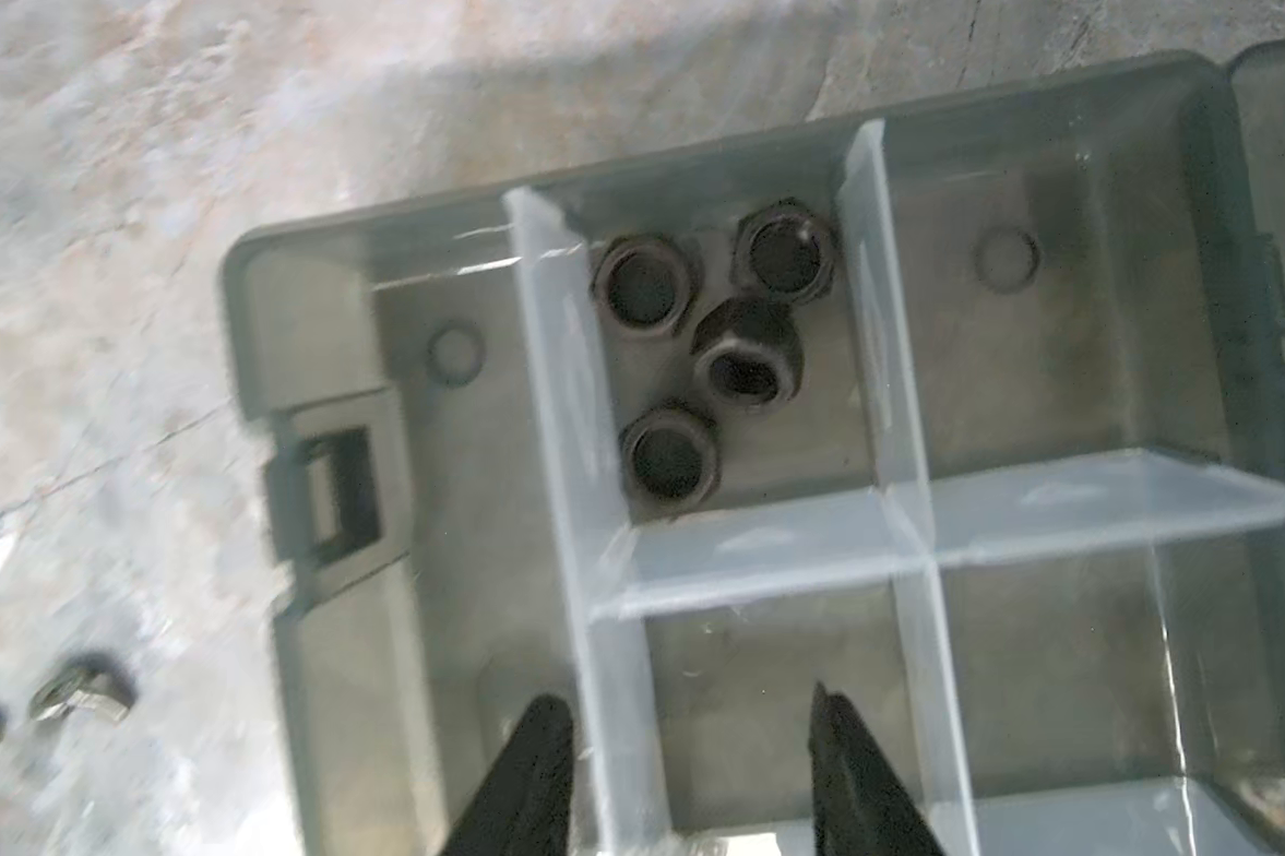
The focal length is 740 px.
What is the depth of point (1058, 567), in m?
0.178
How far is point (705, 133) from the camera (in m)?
0.188
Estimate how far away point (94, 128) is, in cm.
20.2
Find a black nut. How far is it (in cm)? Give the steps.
Location: (745, 343)
Edge pixels: (692, 354), (801, 354)
Size in pixels = 801 - 692 = 109 px
Actual size: about 2.5 cm
Depth = focal length * actual size / size in pixels = 740 * 2.5 / 109 = 17.0 cm
